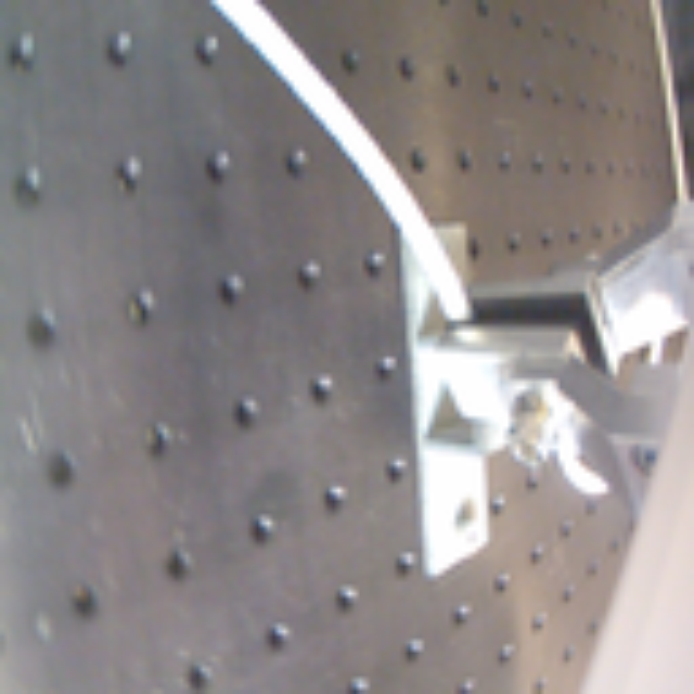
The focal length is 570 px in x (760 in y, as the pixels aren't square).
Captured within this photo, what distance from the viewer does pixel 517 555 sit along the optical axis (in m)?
0.22

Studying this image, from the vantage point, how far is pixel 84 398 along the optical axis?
125 millimetres

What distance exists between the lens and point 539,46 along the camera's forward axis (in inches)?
9.47

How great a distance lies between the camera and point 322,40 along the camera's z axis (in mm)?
167

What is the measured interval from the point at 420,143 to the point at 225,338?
89mm

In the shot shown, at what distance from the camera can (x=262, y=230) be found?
15.4 cm

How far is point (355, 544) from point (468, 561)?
0.182ft

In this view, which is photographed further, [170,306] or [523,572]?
[523,572]

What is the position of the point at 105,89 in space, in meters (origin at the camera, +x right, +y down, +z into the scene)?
(-0.058, -0.048, 0.128)

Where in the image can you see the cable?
(338, 121)

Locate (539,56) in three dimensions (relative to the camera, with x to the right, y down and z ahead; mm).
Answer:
(91, -100, 240)

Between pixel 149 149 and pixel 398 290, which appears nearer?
pixel 149 149

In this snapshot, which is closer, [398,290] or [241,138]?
[241,138]

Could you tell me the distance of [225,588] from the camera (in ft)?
0.48

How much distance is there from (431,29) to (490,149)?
43mm

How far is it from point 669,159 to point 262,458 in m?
0.33

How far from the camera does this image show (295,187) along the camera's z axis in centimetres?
16.1

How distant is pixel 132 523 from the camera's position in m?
0.13
